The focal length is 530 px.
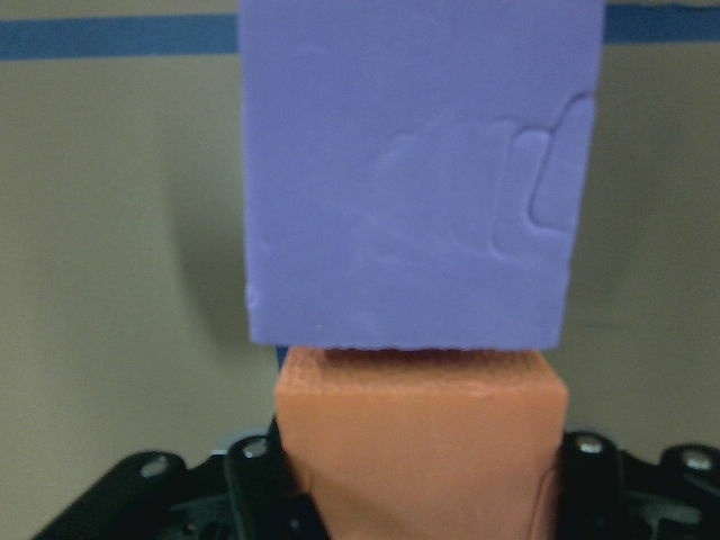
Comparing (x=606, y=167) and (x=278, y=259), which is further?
(x=606, y=167)

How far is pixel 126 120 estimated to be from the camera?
14.5cm

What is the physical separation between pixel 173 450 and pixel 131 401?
22 mm

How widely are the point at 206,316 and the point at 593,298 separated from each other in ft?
0.39

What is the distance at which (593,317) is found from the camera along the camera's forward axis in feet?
0.53

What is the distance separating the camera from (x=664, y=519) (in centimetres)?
9.2

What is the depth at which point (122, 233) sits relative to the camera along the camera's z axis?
6.07 inches

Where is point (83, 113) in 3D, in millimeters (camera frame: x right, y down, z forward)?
(-79, -43, 145)

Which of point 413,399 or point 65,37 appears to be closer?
point 413,399

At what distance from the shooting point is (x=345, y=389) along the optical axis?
104 mm

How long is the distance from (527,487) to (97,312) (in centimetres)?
13.4

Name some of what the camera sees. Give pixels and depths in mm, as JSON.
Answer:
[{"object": "purple block", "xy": [411, 170], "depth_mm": 87}, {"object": "orange block", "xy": [421, 439], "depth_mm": 105}]

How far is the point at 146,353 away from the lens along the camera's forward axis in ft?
0.54

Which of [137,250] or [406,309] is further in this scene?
[137,250]

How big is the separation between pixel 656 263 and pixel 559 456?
0.08 m

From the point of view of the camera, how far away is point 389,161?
0.09m

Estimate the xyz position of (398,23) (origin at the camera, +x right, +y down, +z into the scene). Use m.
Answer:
(0.005, -0.038, 0.081)

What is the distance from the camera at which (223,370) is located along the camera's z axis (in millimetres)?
167
